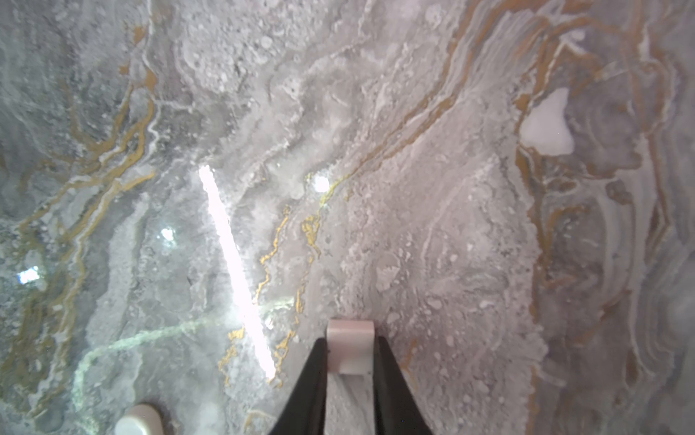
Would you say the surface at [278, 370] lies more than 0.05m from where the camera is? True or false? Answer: True
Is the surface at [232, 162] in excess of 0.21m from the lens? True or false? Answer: False
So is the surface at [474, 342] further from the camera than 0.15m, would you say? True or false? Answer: False
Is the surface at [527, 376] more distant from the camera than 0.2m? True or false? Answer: False
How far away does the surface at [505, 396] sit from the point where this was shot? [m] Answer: The range from the camera to the surface at [505, 396] is 0.095m.
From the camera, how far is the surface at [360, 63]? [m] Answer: The surface at [360, 63] sits 0.084m from the camera.
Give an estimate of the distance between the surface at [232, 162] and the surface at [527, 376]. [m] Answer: The surface at [232, 162] and the surface at [527, 376] sit about 0.135m from each other.
